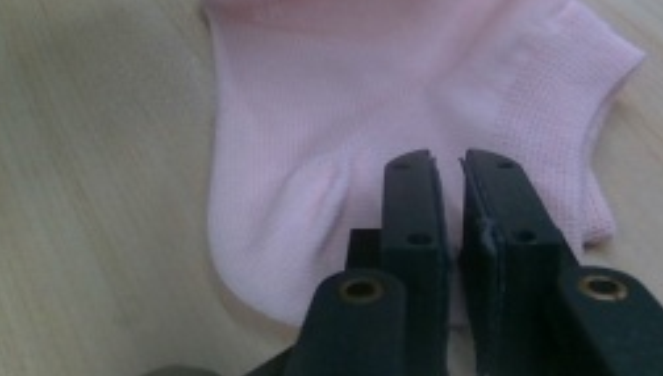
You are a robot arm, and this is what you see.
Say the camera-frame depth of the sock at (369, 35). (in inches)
I'd say 5.2in.
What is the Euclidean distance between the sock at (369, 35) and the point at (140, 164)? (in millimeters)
Approximately 59mm.
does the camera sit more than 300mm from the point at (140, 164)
no
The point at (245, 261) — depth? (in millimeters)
Approximately 105mm.
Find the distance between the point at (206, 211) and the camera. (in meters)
Close to 0.120m.
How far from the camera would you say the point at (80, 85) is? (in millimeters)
143mm or so.
